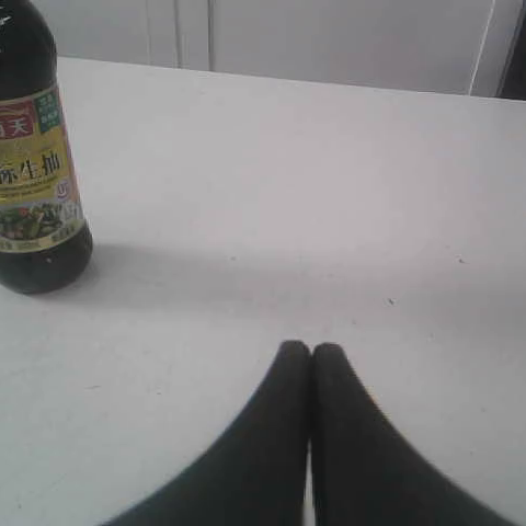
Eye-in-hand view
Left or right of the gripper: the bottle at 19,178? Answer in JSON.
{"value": "left"}

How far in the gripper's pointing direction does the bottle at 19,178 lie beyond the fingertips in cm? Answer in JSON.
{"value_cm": 19.3}

